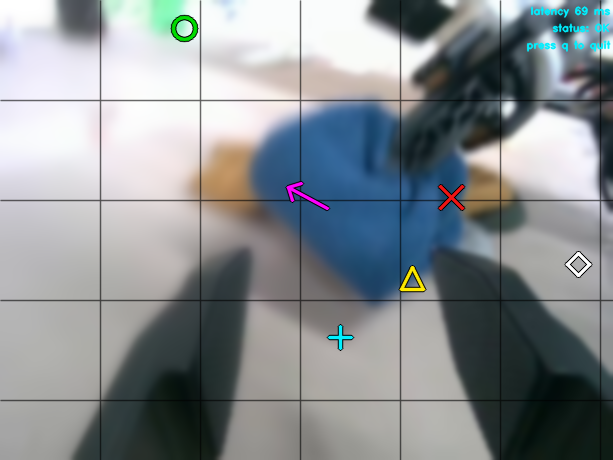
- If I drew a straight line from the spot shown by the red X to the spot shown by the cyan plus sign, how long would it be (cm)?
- ~8.7 centimeters.
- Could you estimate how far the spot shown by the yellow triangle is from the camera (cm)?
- ~16.2 centimeters.
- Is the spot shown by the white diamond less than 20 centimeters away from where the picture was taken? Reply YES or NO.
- NO.
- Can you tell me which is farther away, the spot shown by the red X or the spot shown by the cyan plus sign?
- The spot shown by the red X.
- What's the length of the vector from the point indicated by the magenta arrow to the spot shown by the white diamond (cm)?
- ~20.2 centimeters.
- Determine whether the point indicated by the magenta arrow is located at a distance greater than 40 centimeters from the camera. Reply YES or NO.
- NO.
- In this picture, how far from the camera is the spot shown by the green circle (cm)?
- ~65.5 centimeters.
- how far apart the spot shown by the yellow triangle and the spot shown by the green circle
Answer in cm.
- ~67.4 centimeters.
